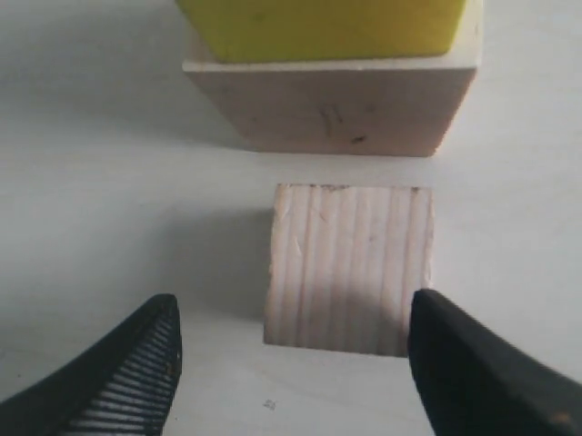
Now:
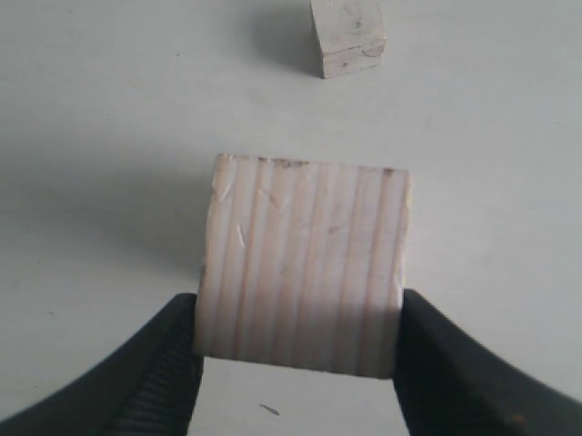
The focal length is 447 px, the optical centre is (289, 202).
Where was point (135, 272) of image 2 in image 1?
[81, 150]
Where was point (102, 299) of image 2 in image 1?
[38, 194]
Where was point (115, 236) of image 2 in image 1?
[52, 107]
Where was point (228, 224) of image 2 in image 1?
moved
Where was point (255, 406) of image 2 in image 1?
on the gripper
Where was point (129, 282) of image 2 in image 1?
[73, 166]
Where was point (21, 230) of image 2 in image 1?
out of view
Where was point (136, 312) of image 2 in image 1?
[85, 206]
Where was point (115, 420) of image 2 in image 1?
on the gripper
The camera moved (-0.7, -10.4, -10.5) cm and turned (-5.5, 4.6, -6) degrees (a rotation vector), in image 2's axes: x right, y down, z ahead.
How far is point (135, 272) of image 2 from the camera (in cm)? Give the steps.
In image 1: (81, 150)
Lens distortion: small
With the camera's turn undone = (81, 150) rotated by (5.5, -4.6, 6) degrees = (41, 78)
Shift in y = 78 − 272 = -194 px
Pixels from centre = 78 − 202 = -124 px
Depth = (focal length × move down − pixels from centre × move ahead) ÷ shift = (447 × (-10.4) − (-124) × (-10.5)) ÷ (-194) = (-4648.8 − 1302) ÷ (-194) = -5950.8 ÷ (-194) = 30.7 cm
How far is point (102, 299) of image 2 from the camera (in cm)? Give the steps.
In image 1: (38, 194)
Lens distortion: small
With the camera's turn undone = (38, 194) rotated by (5.5, -4.6, 6) degrees = (-9, 120)
Shift in y = 120 − 299 = -179 px
Pixels from centre = 120 − 202 = -82 px
Depth = (focal length × move down − pixels from centre × move ahead) ÷ shift = (447 × (-10.4) − (-82) × (-10.5)) ÷ (-179) = (-4648.8 − 861) ÷ (-179) = -5509.8 ÷ (-179) = 30.8 cm
